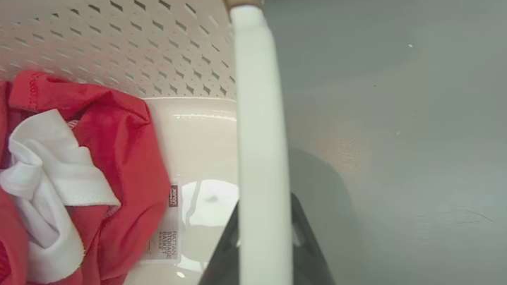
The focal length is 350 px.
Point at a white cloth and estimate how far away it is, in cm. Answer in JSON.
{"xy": [51, 179], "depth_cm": 18.6}
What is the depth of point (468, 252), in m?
0.196
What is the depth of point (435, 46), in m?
0.207
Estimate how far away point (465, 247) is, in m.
0.196
